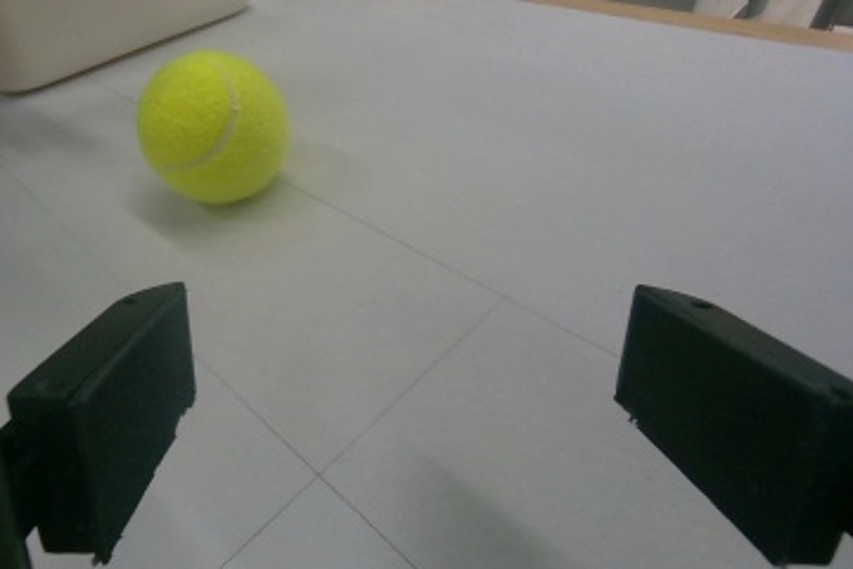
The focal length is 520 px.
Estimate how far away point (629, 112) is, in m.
0.28
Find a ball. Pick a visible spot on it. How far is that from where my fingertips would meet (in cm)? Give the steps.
Where the fingertips would meet: at (397, 314), depth ≈ 11.2 cm
Ball: at (212, 126), depth ≈ 20.7 cm
Ahead = object depth − fingertip depth = 20.7 − 11.2 = 9.5 cm
Right of the fingertips ≈ -6.7 cm
Down from the fingertips ≈ -7.0 cm
Total distance = √(ahead² + right² + down²) = √(9.5² + (-6.7)² + (-7.0)²) = 13.6 cm
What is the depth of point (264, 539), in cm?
13.5
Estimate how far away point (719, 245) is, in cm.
20.2
